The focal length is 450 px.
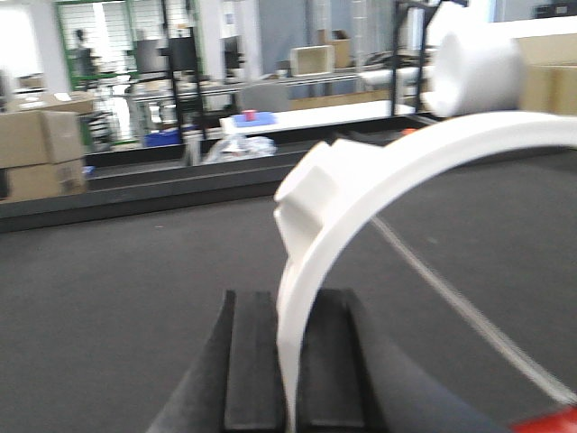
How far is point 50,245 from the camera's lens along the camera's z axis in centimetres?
105.1

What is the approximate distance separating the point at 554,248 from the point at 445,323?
1.077 feet

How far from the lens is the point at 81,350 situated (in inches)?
26.46

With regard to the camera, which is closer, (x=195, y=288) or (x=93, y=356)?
(x=93, y=356)

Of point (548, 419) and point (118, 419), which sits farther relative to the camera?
point (118, 419)

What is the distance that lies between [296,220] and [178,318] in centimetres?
66.7

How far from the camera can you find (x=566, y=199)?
40.18 inches

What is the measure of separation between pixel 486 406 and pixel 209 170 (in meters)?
1.156

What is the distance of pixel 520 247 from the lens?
2.765ft

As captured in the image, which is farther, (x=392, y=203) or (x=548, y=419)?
(x=392, y=203)

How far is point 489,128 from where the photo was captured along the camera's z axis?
0.099 meters

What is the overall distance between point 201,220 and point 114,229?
21.3 cm

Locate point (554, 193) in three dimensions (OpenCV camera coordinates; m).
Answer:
(0.628, -0.021, 1.058)

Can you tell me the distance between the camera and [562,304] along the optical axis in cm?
67.0

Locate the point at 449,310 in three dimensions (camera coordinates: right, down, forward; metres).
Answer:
(0.247, 0.165, 0.682)

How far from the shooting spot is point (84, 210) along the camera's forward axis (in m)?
1.169

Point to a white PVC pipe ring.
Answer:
(361,185)

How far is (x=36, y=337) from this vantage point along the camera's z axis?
71.2 centimetres
